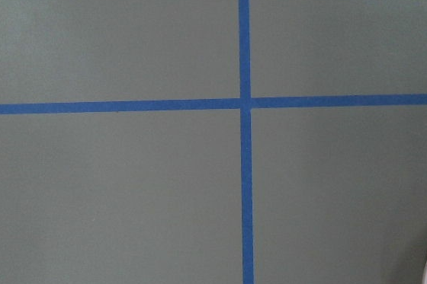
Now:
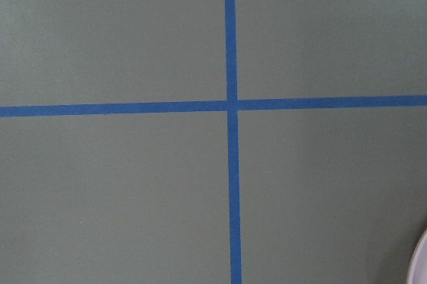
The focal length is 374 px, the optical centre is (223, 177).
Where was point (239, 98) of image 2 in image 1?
[252, 96]
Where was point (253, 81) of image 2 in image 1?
[267, 78]
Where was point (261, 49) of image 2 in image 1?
[274, 47]
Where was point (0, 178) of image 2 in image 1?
[12, 175]
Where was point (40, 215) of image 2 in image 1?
[52, 213]
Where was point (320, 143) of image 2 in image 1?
[334, 142]
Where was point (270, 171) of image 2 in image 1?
[283, 170]
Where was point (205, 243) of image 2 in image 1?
[217, 242]
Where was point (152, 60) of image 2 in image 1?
[164, 57]
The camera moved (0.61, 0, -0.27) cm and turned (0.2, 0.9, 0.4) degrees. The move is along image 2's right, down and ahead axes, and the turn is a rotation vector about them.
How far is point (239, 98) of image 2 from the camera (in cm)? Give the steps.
Same point in image 1: (252, 96)
Lens distortion: small
Without the rotation = (252, 96) rotated by (-0.2, -0.9, -0.4) degrees = (246, 97)
Disparity in x = 246 - 239 = 7 px, too small to triangulate
Estimated depth ≈ 34.1 cm
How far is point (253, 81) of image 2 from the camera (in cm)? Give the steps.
Same point in image 1: (267, 78)
Lens distortion: small
Without the rotation = (267, 78) rotated by (-0.2, -0.9, -0.4) degrees = (260, 79)
Disparity in x = 260 - 253 = 7 px, too small to triangulate
Estimated depth ≈ 34.1 cm
